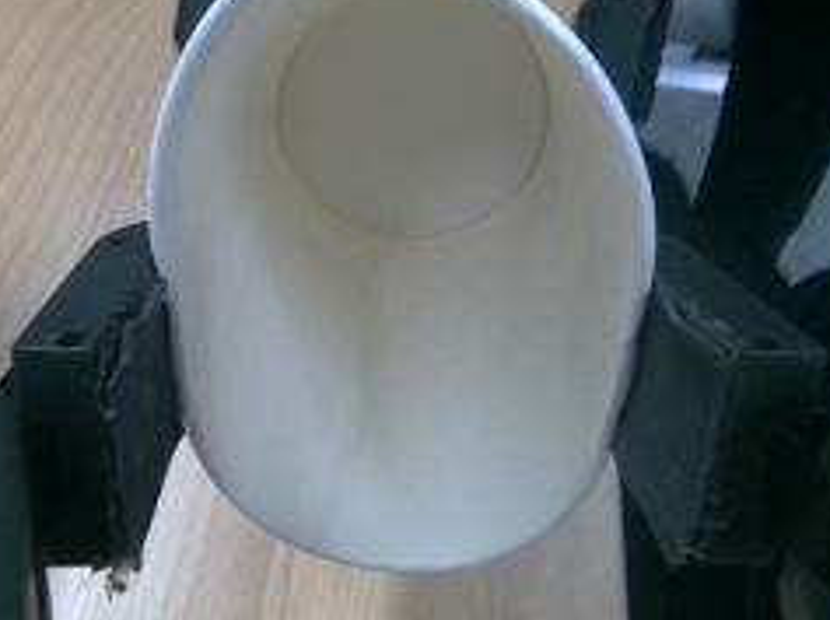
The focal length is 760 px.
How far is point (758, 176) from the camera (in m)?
0.417
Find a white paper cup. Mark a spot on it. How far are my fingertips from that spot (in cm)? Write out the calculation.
Where the fingertips would meet: at (400, 337), depth ≈ 11.4 cm
White paper cup: at (404, 232), depth ≈ 14.5 cm
Ahead = object depth − fingertip depth = 14.5 − 11.4 = 3.1 cm
Right of the fingertips ≈ 0.3 cm
Down from the fingertips ≈ -1.8 cm
Straight-line distance = √(ahead² + right² + down²) = √(3.1² + 0.3² + (-1.8)²) = 3.6 cm
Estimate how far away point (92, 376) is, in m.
0.074
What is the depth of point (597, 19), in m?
0.138
